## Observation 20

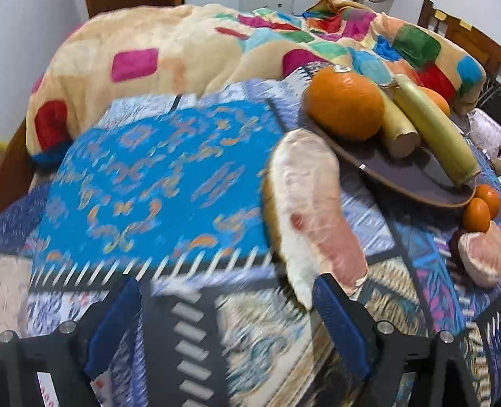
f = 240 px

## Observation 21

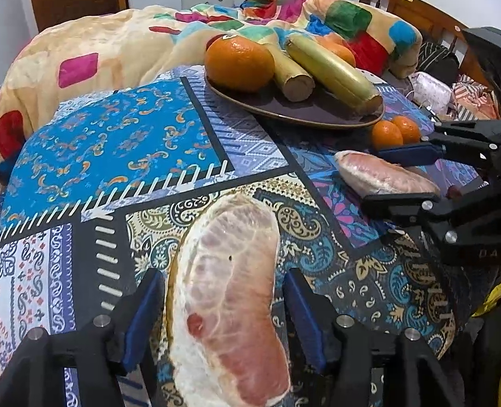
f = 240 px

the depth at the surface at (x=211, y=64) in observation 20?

The surface at (x=211, y=64) in observation 20 lies at roughly 374 millimeters from the camera.

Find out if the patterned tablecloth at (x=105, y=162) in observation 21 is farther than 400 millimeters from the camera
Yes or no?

No.

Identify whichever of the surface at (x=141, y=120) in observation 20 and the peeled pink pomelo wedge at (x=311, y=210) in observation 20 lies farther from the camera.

Seen from the camera, of the surface at (x=141, y=120) in observation 20 and the peeled pink pomelo wedge at (x=311, y=210) in observation 20 the further one is the surface at (x=141, y=120) in observation 20.

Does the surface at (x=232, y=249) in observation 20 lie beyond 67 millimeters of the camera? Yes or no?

Yes.

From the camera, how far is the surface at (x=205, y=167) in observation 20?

Measured from the camera, the surface at (x=205, y=167) in observation 20 is 172 millimeters away.

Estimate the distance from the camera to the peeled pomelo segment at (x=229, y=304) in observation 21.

Looking through the camera, the peeled pomelo segment at (x=229, y=304) in observation 21 is about 95 millimeters away.

